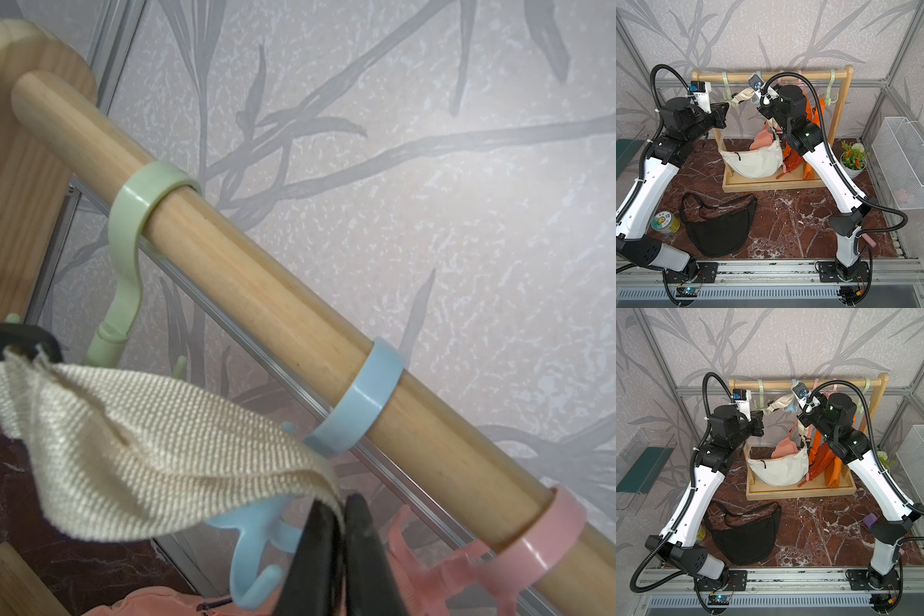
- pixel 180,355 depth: 22.9 inches
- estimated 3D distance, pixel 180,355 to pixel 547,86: 23.0 inches
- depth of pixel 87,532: 3.0 inches
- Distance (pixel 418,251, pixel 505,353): 5.8 inches
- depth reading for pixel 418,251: 16.0 inches
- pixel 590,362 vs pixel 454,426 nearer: pixel 454,426
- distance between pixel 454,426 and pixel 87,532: 4.2 inches
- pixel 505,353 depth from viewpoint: 14.8 inches
